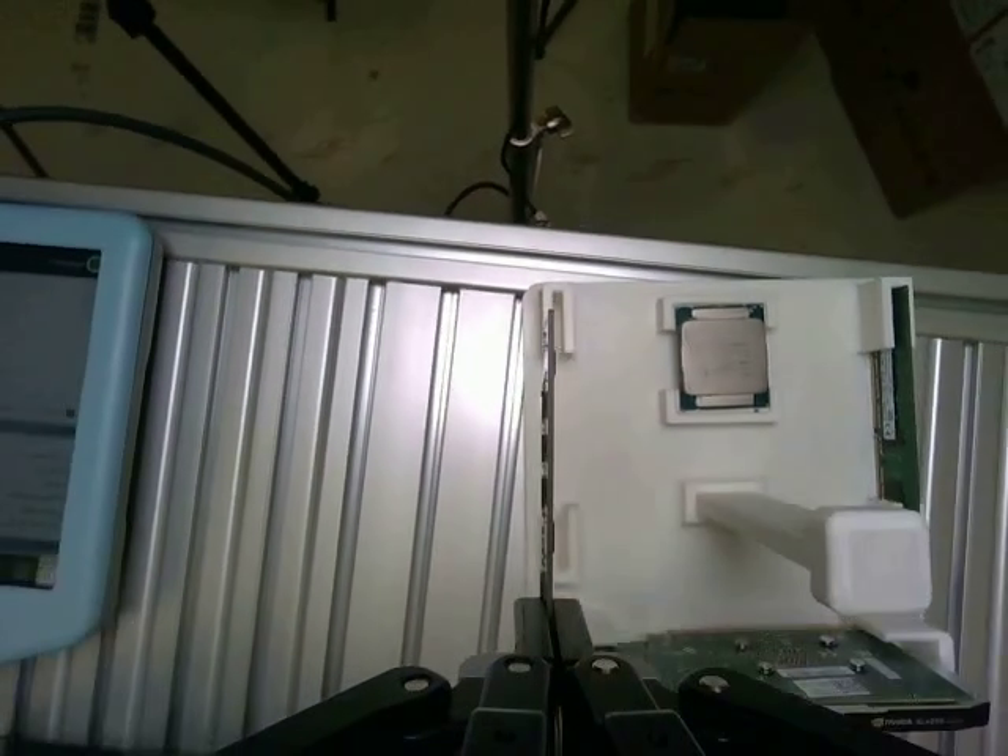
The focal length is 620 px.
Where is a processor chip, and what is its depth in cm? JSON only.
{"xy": [722, 337], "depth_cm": 31.0}
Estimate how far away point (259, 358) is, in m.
0.334
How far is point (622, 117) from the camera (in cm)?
121.6
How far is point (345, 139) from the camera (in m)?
1.201
